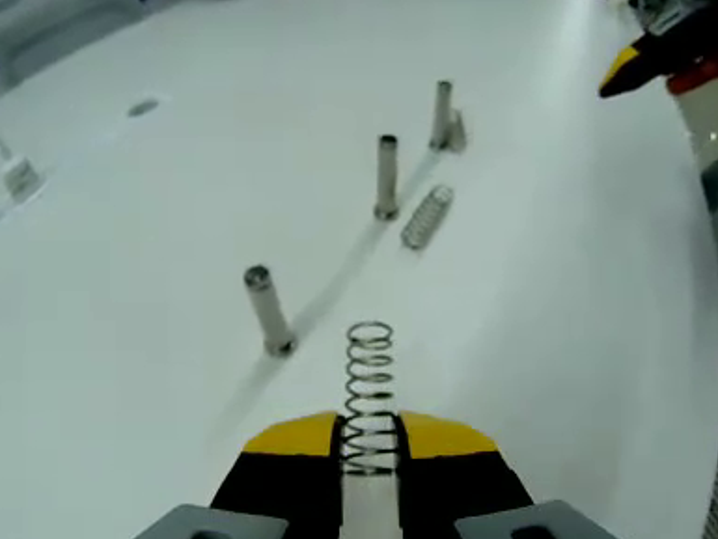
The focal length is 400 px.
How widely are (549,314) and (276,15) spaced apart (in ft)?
2.33

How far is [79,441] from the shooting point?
0.16m

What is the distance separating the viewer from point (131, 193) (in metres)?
0.29

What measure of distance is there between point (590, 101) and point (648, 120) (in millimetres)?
83

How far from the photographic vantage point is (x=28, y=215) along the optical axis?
27.3 cm

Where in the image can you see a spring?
(368, 377)

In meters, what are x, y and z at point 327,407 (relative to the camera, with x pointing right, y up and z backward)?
(-0.015, -0.066, -0.180)

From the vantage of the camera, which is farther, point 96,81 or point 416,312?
point 96,81

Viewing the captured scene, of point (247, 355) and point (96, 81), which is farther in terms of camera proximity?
point (96, 81)

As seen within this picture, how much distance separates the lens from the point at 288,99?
37.6cm

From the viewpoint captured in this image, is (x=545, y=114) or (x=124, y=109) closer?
(x=545, y=114)

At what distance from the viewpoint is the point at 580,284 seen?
0.22 meters

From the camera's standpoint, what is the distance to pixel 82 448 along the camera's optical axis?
0.16 meters

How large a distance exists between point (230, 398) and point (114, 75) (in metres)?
0.58

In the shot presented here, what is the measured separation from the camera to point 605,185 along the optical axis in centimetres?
28.2

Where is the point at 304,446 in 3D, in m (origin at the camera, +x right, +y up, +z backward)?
(-0.013, -0.042, -0.087)

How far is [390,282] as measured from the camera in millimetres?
227

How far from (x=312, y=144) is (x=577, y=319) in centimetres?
24.4
